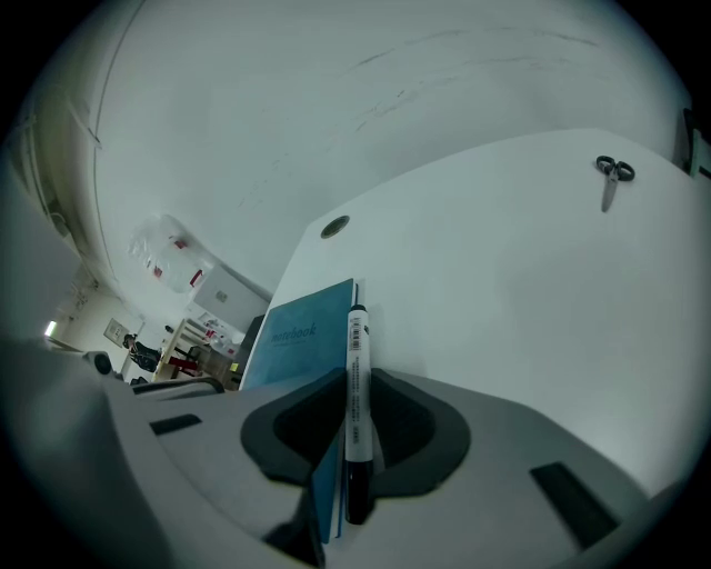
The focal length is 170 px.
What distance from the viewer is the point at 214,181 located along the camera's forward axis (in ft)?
1.691

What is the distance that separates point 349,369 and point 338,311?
5.7 cm

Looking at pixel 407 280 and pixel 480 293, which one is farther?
pixel 407 280

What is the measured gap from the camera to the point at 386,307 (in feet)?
0.485

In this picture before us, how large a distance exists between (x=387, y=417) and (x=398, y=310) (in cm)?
8.1

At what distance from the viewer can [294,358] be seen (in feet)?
0.481

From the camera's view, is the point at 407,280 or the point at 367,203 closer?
the point at 407,280

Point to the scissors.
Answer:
[609,177]

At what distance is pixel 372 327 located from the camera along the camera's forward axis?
0.467 ft

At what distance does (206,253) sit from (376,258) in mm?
1138

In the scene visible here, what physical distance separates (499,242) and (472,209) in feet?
0.210

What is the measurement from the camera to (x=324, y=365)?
0.124 meters

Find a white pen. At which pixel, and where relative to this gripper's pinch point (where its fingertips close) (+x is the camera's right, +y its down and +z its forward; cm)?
(356, 368), offset (0.6, 0.6, 0.5)

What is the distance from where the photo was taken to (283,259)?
81.8 centimetres

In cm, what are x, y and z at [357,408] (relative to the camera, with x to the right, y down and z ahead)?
(0.0, 8.4, 10.0)

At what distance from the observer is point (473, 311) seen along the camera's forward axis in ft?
0.343

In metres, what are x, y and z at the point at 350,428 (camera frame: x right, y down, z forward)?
(-0.004, 0.098, 0.094)

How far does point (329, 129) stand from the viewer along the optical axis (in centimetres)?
40.3

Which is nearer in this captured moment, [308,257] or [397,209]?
[397,209]
